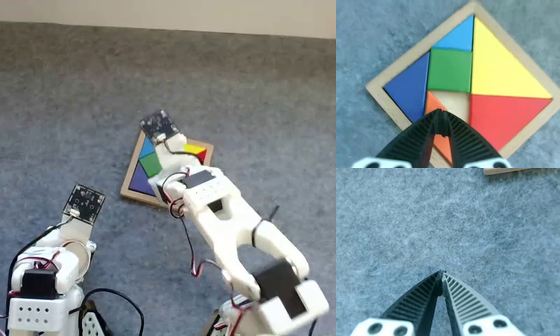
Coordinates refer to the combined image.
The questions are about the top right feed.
The green square at (449, 70) is roughly 3.5 cm across.
